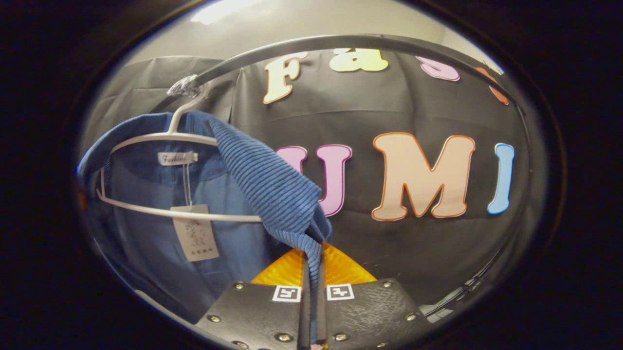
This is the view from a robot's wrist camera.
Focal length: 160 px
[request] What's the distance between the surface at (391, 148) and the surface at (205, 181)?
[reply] 16.7 inches.
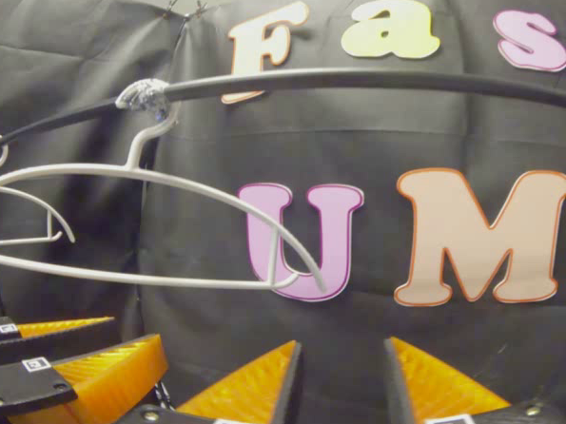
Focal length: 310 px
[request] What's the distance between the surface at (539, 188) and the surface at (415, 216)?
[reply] 10.0 inches.
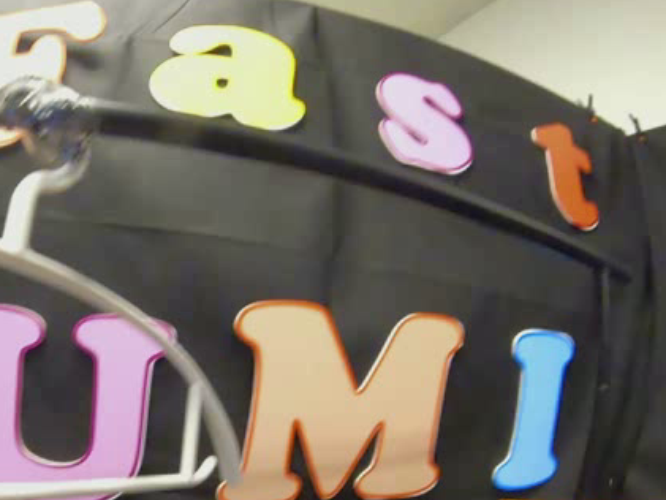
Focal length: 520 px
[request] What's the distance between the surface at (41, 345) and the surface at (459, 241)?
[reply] 24.1 inches.
